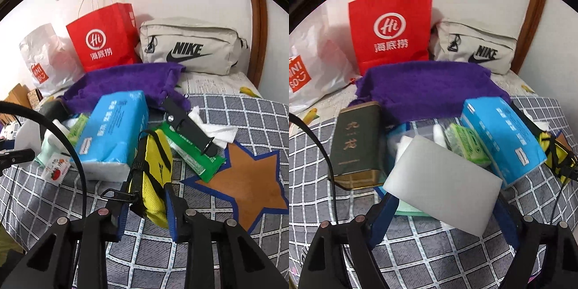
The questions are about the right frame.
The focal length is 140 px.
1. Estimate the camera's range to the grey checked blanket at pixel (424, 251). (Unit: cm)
13.7 cm
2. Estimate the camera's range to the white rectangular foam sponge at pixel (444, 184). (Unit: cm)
9.0 cm
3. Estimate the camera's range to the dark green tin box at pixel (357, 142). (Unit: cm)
15.4 cm
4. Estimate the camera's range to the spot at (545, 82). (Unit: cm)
43.9 cm
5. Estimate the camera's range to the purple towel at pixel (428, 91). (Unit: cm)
30.8 cm
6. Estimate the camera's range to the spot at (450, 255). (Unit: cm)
13.6 cm
